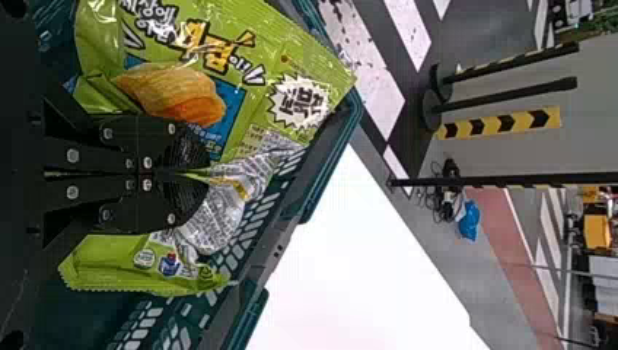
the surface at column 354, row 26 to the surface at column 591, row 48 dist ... 1.74 metres
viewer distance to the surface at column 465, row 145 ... 2.47 metres
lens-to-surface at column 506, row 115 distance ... 2.16 metres
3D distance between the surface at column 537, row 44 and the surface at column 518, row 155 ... 4.81 metres
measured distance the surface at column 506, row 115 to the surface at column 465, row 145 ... 0.38 metres
